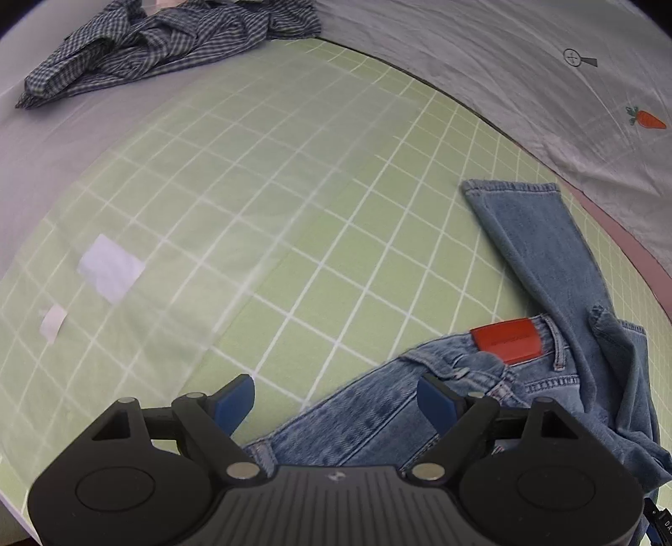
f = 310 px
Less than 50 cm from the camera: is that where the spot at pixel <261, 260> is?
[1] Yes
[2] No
[1] Yes
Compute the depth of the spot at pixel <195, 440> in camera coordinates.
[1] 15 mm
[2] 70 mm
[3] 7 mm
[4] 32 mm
[2] 70 mm
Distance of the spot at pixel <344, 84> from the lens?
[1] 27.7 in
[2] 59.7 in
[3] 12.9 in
[3] 12.9 in
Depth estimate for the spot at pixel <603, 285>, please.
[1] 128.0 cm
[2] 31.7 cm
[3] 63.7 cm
[2] 31.7 cm
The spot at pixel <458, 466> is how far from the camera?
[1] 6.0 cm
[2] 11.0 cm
[1] 6.0 cm
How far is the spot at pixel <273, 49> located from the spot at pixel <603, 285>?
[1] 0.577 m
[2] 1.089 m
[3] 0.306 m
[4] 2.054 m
[1] 0.577 m
